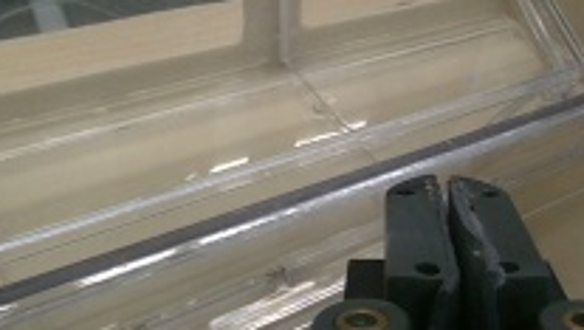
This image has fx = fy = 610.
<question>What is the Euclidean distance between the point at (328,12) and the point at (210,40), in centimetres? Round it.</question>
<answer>5</answer>
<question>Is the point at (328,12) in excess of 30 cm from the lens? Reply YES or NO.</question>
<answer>NO</answer>
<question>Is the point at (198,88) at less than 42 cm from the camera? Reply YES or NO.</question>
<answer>YES</answer>
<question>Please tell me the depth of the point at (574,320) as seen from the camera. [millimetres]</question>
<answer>67</answer>
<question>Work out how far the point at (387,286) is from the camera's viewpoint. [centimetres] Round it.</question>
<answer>8</answer>
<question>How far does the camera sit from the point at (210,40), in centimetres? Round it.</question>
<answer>24</answer>
